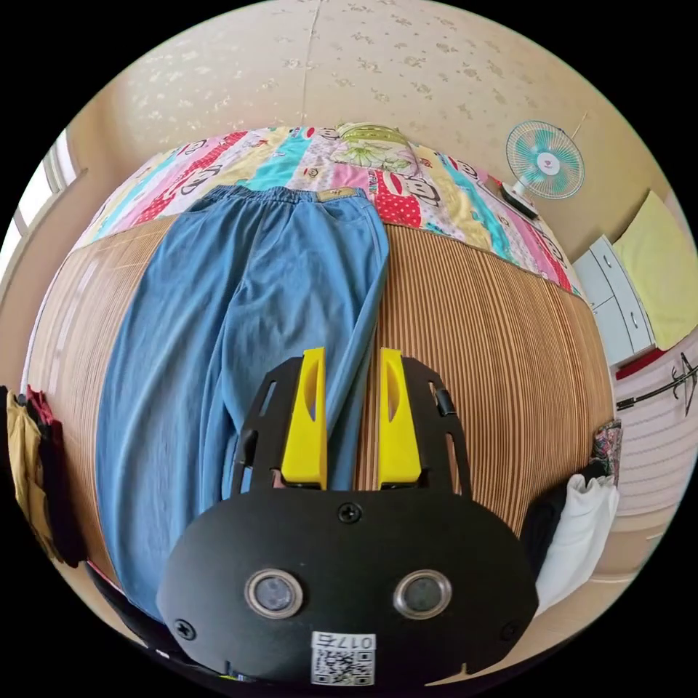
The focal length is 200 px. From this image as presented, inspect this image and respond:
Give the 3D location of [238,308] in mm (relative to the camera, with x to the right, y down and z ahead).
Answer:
(-139, -60, 227)

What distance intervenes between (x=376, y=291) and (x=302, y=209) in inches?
8.86

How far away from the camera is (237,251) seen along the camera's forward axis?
0.849ft

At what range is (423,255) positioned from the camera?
1.081ft

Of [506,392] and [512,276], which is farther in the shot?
[512,276]

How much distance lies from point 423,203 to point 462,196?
22.4 centimetres

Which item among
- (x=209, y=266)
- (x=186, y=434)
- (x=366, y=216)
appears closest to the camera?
(x=186, y=434)

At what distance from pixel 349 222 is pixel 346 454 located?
0.36 metres

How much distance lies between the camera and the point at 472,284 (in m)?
0.32

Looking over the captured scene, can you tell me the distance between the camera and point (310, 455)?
0.212 feet

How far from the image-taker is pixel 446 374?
25.9 cm

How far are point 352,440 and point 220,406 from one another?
0.15 meters

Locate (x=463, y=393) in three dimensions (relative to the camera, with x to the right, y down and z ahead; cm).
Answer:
(15.5, 5.0, 25.4)

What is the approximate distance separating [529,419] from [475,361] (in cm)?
15.3

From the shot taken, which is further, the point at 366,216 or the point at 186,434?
the point at 366,216

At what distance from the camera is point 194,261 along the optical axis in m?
0.24

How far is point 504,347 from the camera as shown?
293 mm

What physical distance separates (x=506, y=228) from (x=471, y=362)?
541mm

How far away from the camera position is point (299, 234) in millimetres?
292

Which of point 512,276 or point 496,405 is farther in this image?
point 512,276

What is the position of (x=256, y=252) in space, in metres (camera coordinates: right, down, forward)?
(-0.146, -0.160, 0.272)

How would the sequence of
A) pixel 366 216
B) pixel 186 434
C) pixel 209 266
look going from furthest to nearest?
pixel 366 216
pixel 209 266
pixel 186 434

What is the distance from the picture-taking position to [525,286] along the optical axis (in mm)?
363
